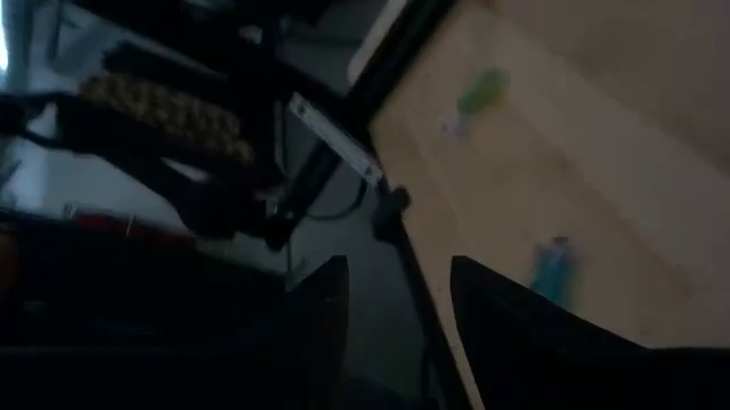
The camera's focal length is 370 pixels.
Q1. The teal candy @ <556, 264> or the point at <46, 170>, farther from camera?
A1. the point at <46, 170>

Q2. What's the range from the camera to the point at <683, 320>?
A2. approx. 172 mm

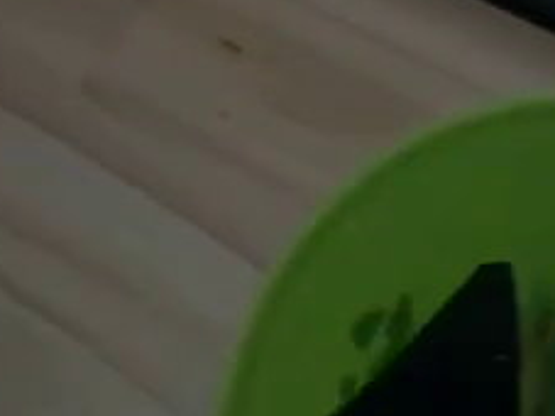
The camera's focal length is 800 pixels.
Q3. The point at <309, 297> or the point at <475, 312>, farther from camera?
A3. the point at <309, 297>

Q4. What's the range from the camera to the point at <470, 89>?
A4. approx. 288 mm

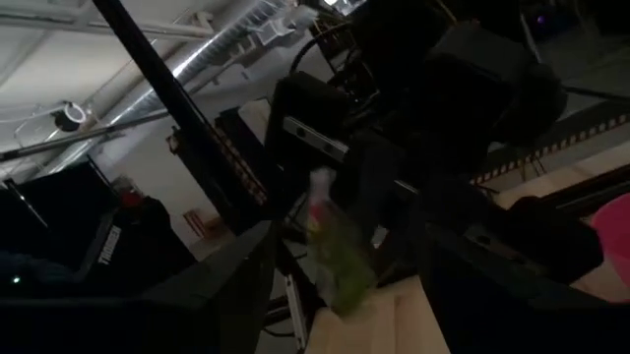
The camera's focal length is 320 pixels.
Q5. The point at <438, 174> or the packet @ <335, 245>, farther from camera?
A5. the point at <438, 174>

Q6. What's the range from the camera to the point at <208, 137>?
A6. approx. 650 mm

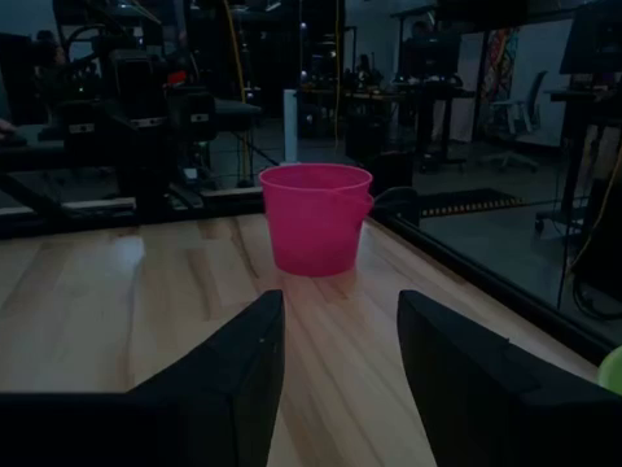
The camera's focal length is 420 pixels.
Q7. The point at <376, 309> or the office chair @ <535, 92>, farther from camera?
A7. the office chair @ <535, 92>

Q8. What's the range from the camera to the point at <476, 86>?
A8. approx. 5047 mm

